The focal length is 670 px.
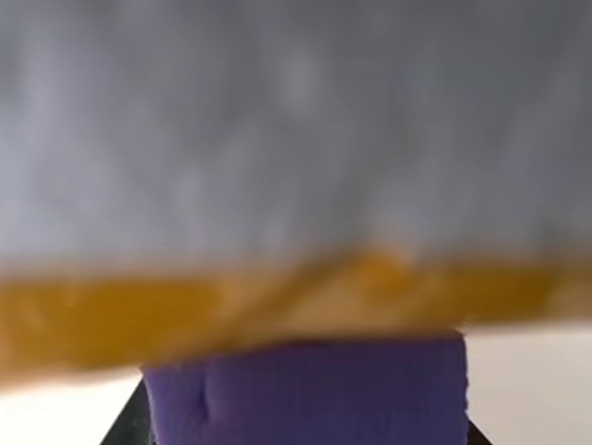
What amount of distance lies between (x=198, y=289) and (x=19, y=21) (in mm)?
22

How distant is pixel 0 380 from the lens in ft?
0.197

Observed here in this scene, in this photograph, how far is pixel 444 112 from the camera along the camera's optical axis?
0.157ft

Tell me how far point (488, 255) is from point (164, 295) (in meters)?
0.025

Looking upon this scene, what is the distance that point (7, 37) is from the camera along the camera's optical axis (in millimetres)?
42

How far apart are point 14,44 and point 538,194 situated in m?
0.038

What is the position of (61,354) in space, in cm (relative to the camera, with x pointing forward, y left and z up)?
(5.4, 2.0, -1.1)

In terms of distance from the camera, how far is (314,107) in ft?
0.161

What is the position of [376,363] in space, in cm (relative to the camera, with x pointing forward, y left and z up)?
(5.3, -0.6, -1.1)

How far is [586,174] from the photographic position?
5.1cm

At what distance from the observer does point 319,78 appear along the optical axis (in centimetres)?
5.0

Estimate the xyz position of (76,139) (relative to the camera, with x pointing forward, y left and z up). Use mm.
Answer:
(46, 15, 6)

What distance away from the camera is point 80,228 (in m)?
0.048

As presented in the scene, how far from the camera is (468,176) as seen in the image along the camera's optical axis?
0.049 meters

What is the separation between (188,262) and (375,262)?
1.4 centimetres

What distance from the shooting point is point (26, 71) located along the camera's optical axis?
0.043 metres

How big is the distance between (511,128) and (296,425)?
29mm
